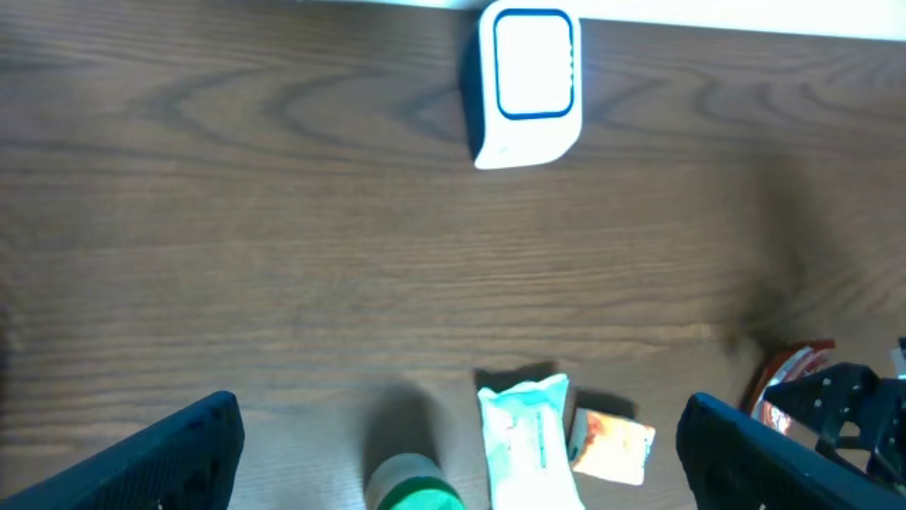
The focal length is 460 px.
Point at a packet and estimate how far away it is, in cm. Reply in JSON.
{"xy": [532, 486], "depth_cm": 38.4}
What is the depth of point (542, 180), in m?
0.45
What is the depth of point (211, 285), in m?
0.36
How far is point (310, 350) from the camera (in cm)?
37.8
